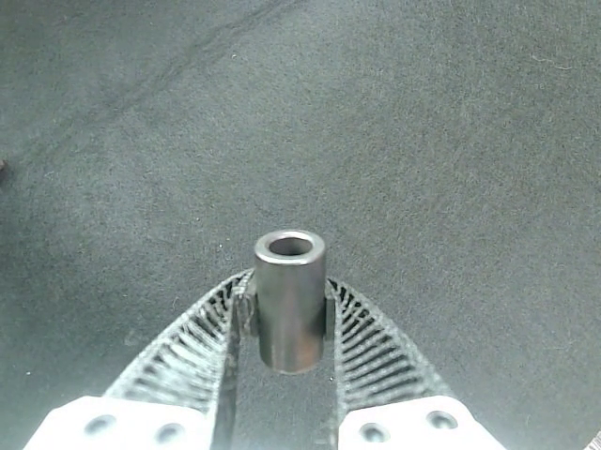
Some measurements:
From the viewpoint of this photo, the dark grey sleeve is 11.5 cm away.
The actual length of the dark grey sleeve is close to 4.2 cm.
In reality, the dark grey sleeve is 2.0 cm wide.
